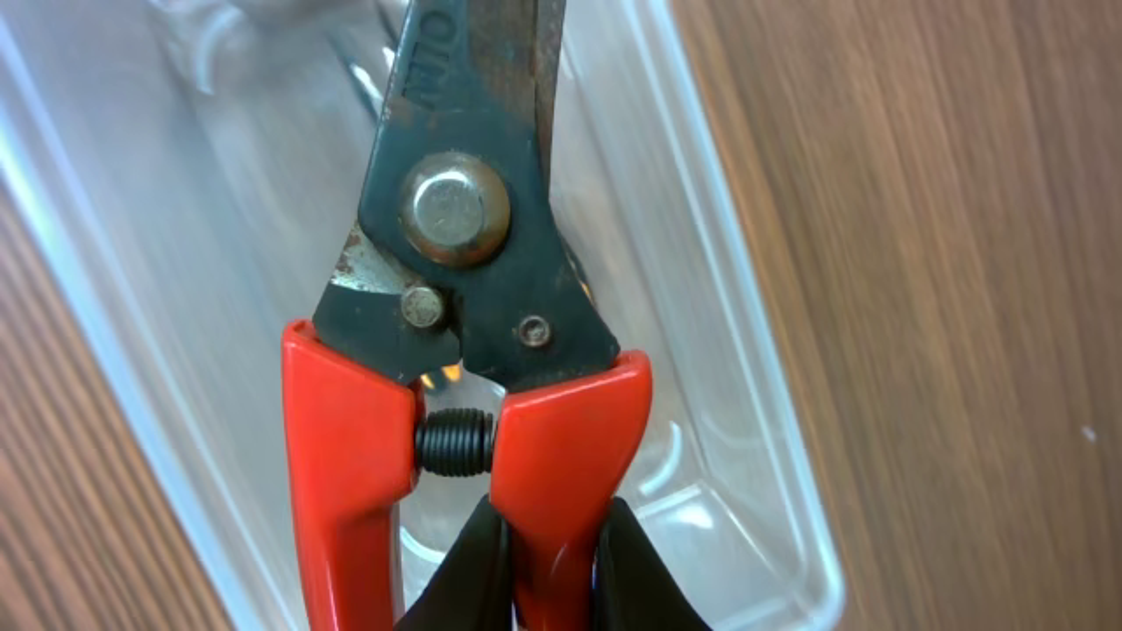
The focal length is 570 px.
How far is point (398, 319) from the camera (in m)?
0.078
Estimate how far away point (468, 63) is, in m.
0.070
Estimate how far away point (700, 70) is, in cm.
26.0
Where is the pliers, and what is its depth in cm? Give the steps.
Position in the image: (453, 290)
Edge pixels: (285, 353), (596, 309)
Size in pixels = √((596 - 285)² + (353 - 309)²) = 314 px
Actual size ≈ 4.3 cm
Depth = focal length · actual size / size in pixels = 570 · 4.3 / 314 = 7.8 cm
